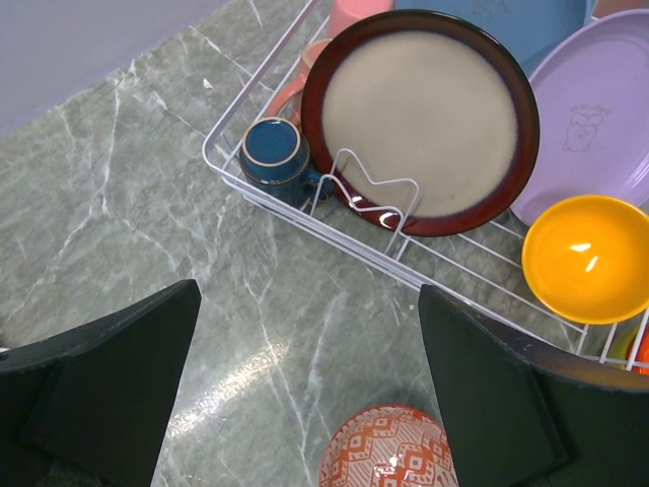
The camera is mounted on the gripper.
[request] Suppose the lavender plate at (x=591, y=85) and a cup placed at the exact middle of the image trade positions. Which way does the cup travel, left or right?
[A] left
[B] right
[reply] B
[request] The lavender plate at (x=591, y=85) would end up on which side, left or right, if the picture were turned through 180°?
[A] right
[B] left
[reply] B
